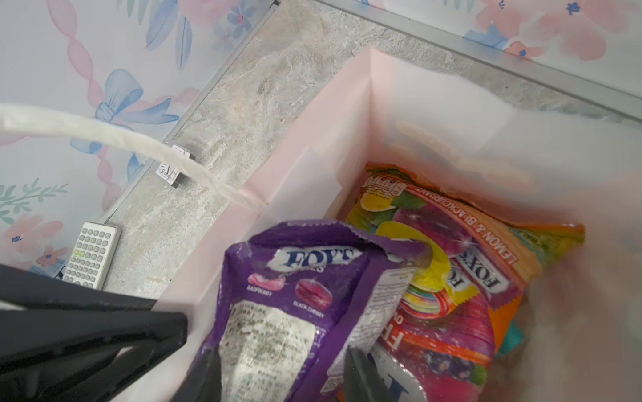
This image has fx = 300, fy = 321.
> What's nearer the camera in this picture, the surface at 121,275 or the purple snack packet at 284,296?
The purple snack packet at 284,296.
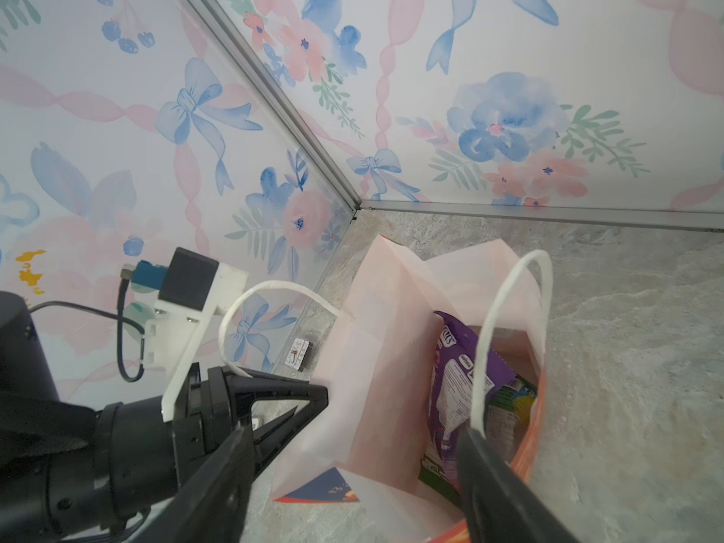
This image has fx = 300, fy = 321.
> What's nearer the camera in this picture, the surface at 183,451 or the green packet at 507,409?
The surface at 183,451.
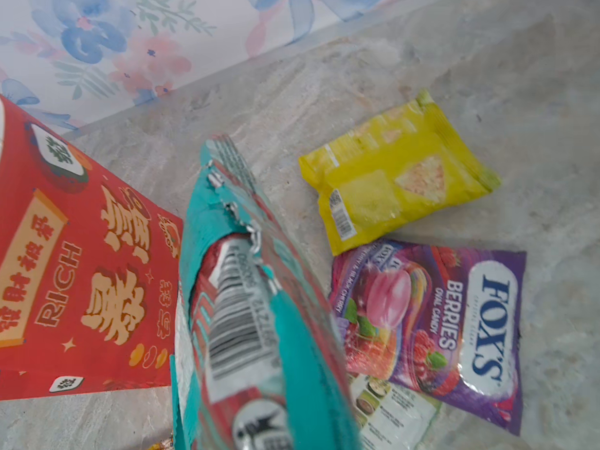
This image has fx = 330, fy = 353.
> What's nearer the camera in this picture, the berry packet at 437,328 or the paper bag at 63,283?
The paper bag.
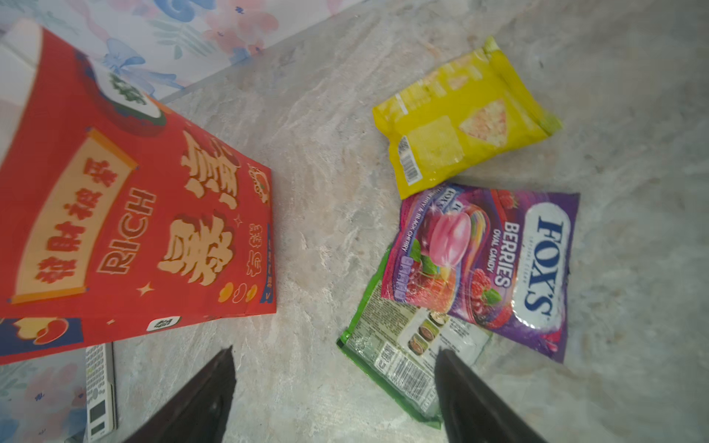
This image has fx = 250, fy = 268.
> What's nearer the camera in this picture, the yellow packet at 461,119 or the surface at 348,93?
The yellow packet at 461,119.
